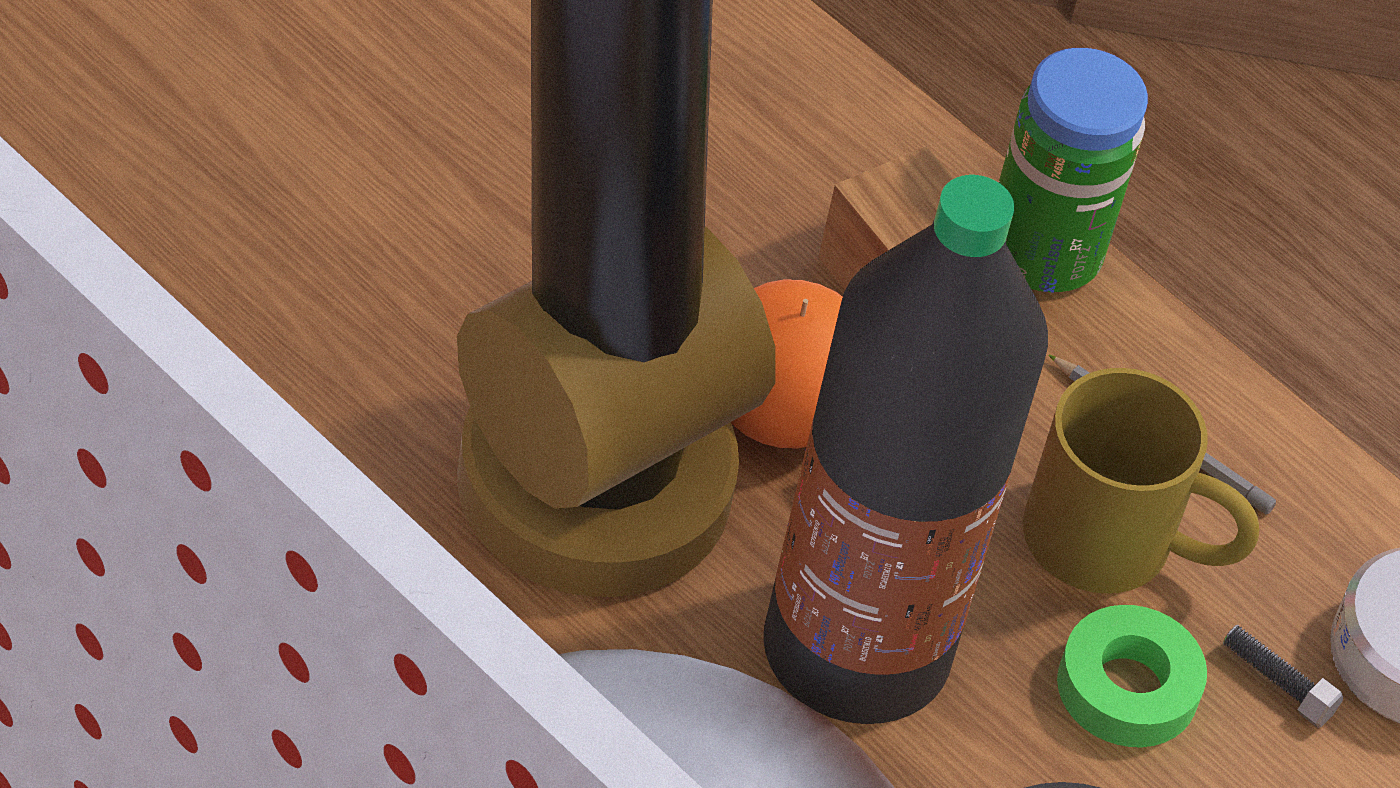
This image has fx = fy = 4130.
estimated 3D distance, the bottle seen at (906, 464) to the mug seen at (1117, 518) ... 0.20 m
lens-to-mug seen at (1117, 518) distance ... 1.88 m
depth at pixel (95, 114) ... 2.03 m
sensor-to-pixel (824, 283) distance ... 2.03 m
